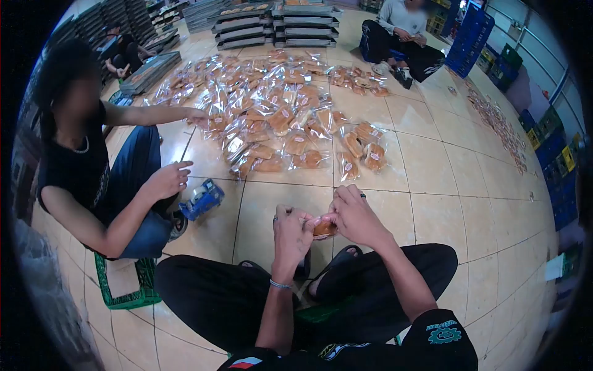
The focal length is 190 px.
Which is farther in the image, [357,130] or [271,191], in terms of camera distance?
[357,130]

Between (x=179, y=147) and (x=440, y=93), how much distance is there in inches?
85.54

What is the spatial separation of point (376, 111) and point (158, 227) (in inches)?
48.66

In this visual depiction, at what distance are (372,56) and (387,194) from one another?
1.303 metres

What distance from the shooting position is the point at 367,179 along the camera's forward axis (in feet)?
2.772

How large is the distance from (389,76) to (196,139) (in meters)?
1.480

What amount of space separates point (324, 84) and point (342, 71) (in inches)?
9.49

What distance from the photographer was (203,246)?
0.681m

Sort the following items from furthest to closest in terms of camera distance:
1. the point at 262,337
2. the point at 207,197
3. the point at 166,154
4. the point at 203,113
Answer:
the point at 166,154, the point at 203,113, the point at 207,197, the point at 262,337

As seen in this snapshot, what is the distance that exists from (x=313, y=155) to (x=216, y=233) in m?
0.554

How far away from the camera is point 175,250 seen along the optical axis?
63.2cm

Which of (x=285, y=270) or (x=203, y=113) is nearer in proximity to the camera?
(x=285, y=270)

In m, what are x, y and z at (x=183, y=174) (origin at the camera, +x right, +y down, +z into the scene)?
(-0.314, -0.021, 0.429)

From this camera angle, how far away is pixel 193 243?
67.7cm

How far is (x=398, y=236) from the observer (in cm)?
75.2

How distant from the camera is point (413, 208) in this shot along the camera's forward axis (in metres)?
0.813

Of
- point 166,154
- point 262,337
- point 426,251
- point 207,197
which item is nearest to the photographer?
point 262,337

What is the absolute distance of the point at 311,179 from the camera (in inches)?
33.58

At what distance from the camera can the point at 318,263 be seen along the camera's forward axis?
708 millimetres

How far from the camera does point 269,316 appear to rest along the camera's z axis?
0.998 feet

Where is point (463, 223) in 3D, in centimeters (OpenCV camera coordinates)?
(93.3, 23.5, 78.1)

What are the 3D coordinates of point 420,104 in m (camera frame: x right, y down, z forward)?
(0.932, -0.622, 1.194)
